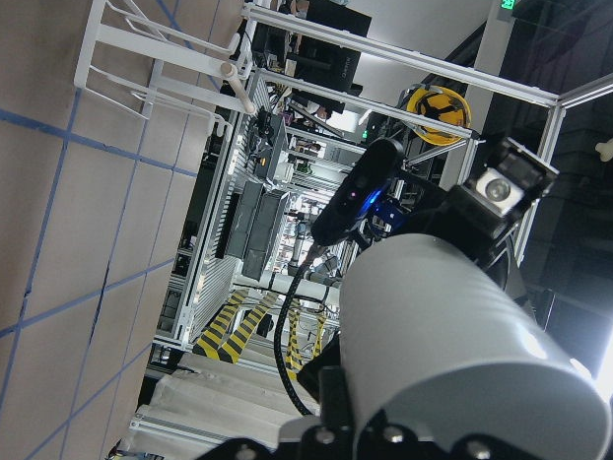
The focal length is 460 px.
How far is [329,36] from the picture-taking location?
122.4 centimetres

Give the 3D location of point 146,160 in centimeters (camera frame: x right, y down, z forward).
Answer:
(-29.5, -12.9, 84.5)

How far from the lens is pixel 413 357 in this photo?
11.7cm

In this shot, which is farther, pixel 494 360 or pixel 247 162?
pixel 247 162

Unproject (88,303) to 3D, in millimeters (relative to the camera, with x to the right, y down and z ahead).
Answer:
(-360, 122, 756)

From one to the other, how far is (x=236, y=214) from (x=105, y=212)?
4.180 feet

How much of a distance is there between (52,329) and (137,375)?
2.083ft

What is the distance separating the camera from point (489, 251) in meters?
0.198

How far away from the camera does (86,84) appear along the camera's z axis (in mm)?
561

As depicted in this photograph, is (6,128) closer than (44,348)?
Yes

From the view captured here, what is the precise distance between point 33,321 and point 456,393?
0.625 meters

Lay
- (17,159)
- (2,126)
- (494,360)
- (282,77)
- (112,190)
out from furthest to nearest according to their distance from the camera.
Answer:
(282,77), (112,190), (17,159), (2,126), (494,360)

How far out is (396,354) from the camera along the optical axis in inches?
4.78

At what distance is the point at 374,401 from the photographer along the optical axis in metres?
0.117

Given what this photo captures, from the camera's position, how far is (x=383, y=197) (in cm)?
31.5

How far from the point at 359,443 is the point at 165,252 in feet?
3.623

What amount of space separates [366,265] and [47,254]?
544mm

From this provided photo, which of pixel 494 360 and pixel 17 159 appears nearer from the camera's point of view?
pixel 494 360

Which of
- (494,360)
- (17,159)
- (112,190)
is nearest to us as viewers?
(494,360)

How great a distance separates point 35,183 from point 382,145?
1.354 feet

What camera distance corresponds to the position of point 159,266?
3.729 feet

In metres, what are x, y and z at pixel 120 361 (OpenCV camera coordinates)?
(-0.419, 0.296, 1.034)

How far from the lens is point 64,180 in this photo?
0.574 meters
